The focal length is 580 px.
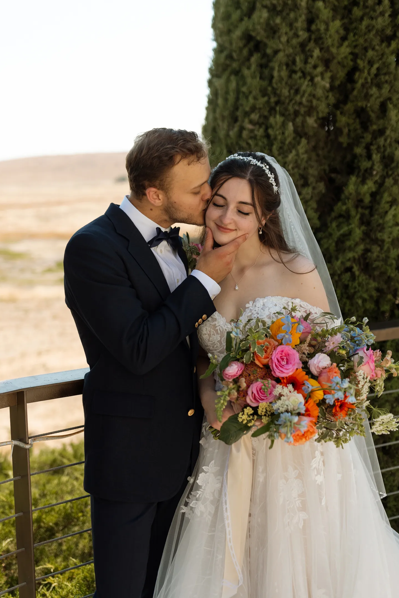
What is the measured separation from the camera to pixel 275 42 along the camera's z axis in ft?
12.0

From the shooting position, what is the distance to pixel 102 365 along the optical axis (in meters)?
2.02

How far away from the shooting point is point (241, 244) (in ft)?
8.30

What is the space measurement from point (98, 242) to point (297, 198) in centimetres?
114

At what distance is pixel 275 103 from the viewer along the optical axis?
150 inches

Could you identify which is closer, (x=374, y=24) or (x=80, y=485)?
(x=374, y=24)

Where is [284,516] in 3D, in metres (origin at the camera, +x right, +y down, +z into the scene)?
(0.32, 0.81, 2.15)

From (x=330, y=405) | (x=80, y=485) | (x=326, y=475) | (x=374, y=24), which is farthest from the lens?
(x=80, y=485)

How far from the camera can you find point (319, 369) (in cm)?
191

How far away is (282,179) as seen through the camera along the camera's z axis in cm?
258

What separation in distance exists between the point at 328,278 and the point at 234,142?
1684 millimetres

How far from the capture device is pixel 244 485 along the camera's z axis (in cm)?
216

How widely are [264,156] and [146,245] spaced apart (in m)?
0.82

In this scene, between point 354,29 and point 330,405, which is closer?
point 330,405

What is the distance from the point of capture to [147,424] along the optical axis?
6.65ft

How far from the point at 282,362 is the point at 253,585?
3.08ft

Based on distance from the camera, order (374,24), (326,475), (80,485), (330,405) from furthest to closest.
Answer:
(80,485)
(374,24)
(326,475)
(330,405)

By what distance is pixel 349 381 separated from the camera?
6.46 ft

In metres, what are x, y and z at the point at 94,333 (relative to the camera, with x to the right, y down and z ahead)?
(-0.35, 0.11, 1.94)

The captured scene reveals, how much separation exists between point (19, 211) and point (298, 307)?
17.7m

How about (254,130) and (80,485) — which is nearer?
(254,130)

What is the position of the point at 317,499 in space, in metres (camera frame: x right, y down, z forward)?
(0.45, 0.76, 2.18)

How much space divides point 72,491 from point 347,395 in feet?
14.4
